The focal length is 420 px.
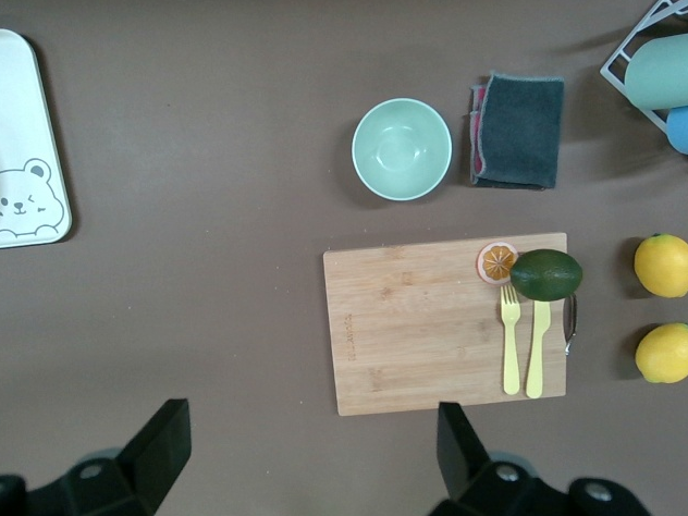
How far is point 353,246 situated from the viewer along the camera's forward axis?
57.7 cm

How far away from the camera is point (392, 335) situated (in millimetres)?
584

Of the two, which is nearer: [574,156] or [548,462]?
[574,156]

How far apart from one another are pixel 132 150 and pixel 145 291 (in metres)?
0.191

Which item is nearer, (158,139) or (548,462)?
(158,139)

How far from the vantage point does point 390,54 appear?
0.538 meters

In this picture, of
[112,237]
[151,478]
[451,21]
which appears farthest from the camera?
[112,237]

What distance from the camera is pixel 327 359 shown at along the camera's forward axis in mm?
603

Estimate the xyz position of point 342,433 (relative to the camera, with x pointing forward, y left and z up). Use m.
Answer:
(0.621, 0.003, -0.260)

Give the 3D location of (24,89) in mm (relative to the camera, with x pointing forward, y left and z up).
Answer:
(538, 410, 216)

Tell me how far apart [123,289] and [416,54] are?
0.506m

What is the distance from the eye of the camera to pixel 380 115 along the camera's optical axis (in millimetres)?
513

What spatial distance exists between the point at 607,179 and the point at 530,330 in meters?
0.230

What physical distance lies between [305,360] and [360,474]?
0.652ft

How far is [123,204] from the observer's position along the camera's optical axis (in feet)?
1.862

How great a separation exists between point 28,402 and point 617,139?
0.906 meters

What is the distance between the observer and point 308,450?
62.6cm

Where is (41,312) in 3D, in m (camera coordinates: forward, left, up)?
(0.591, 0.427, -0.078)

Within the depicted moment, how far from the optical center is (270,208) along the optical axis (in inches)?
22.42

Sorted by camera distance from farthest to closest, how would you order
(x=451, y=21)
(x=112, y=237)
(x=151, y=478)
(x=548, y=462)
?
(x=548, y=462) > (x=112, y=237) > (x=451, y=21) > (x=151, y=478)

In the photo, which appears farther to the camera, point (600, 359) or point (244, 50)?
point (600, 359)

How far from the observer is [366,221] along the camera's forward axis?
572 mm

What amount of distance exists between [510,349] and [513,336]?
0.019m
